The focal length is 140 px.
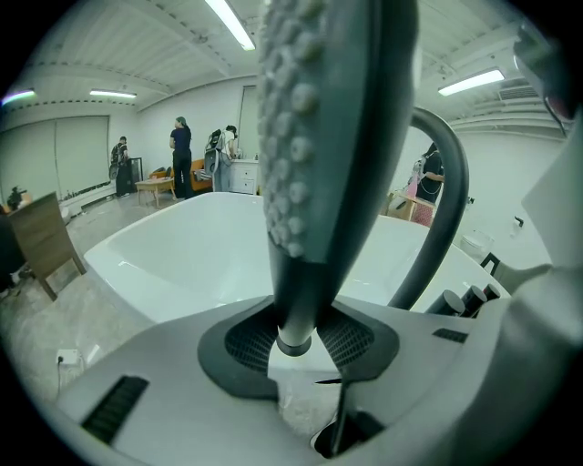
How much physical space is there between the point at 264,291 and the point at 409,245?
37.25 inches

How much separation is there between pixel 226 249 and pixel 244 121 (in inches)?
121.14

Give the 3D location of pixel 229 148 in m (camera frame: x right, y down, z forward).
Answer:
(-1.099, -1.422, 2.049)

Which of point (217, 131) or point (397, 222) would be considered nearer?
point (397, 222)

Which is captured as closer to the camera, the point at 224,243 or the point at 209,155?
the point at 224,243

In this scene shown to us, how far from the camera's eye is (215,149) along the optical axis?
71.37 inches

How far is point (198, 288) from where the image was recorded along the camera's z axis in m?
0.55

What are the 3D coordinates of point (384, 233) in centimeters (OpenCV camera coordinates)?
(56.4, 1.6, 75.2)

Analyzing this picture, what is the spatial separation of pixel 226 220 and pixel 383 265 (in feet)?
3.40

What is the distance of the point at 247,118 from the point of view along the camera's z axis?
7.934ft

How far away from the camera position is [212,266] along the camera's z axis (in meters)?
0.67

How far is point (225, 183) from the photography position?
2191 mm

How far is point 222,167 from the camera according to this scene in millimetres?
2055

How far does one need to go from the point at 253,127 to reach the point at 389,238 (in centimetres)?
320.3

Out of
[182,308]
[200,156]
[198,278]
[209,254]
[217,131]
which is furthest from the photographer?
[200,156]

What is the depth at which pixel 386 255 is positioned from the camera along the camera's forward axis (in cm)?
77.4

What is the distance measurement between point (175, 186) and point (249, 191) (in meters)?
1.51

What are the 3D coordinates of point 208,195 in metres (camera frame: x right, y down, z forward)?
(-0.489, -0.206, 0.710)

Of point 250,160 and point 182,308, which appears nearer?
point 182,308

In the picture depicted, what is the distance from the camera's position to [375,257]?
2.584ft

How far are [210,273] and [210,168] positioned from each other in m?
2.02

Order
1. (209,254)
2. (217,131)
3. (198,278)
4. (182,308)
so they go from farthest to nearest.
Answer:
(217,131) > (209,254) > (198,278) > (182,308)

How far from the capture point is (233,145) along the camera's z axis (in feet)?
7.03
